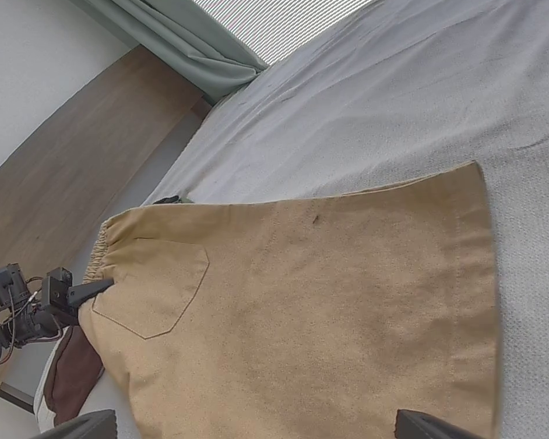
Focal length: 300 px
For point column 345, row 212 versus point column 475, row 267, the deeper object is point column 345, row 212.
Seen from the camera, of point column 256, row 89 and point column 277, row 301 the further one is point column 256, row 89.
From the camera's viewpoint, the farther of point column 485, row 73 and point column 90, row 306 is point column 90, row 306.
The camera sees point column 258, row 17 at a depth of 44.6 inches.
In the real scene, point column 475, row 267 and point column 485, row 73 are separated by 8.6 inches, point to point.
